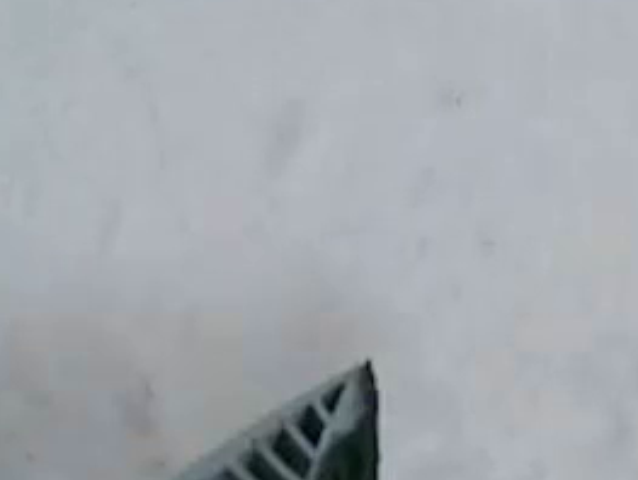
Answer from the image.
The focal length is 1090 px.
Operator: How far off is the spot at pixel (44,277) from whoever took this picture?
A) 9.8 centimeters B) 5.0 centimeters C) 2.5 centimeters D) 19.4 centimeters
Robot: D
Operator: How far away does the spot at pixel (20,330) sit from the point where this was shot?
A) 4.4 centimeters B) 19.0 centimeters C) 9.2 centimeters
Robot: B
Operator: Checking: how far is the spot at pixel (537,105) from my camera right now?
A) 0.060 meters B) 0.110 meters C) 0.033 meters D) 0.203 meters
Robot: D
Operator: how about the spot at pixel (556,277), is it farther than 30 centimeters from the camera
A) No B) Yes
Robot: A
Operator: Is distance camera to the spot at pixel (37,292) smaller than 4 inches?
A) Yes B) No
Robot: B
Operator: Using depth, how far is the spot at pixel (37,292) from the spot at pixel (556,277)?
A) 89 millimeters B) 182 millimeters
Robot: A
